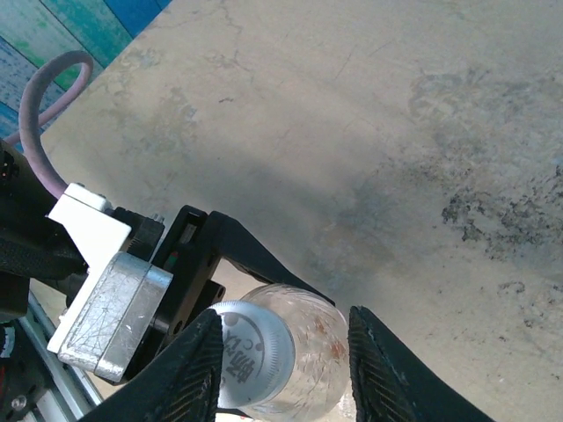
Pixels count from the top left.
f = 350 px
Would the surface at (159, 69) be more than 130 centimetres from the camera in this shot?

no

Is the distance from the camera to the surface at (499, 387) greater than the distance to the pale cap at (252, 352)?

yes

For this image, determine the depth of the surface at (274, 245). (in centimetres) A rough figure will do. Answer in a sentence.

The camera is 39 centimetres from the surface at (274, 245).

